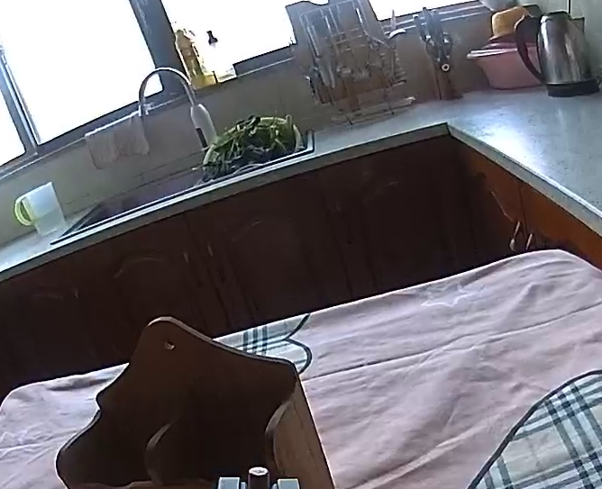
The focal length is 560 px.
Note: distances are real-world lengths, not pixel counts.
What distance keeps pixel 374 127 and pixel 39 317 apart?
112.1 centimetres

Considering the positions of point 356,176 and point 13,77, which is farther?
point 13,77

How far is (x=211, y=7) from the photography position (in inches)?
76.67

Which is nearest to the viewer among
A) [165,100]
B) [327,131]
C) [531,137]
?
[531,137]

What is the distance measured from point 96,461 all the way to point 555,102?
4.330 ft

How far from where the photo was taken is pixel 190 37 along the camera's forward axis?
1.834m

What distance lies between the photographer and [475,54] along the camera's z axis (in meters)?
1.632

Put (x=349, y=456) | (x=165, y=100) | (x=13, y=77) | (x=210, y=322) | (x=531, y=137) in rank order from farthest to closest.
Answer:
(x=13, y=77) → (x=165, y=100) → (x=210, y=322) → (x=531, y=137) → (x=349, y=456)

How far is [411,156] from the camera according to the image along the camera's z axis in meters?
1.364

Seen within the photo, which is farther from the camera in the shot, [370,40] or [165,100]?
[165,100]

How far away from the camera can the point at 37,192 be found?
174.3 centimetres

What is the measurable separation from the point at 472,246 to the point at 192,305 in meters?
0.775

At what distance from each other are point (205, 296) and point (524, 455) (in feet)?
4.026

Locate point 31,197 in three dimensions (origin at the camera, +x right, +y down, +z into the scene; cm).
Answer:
(-90.1, -18.8, 172.5)

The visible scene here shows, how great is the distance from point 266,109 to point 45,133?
95.6cm

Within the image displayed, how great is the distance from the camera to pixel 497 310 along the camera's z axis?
560mm

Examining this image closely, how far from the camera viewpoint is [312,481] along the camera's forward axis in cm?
30.1

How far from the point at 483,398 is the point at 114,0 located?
2045 millimetres

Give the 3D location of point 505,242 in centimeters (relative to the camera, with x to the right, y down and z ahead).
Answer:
(42.1, -1.6, 109.9)

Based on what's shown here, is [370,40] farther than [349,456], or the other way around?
[370,40]

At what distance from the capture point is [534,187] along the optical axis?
80.6 centimetres

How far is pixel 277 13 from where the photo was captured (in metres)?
1.948

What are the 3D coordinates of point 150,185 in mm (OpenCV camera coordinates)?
(-522, -219, 1898)
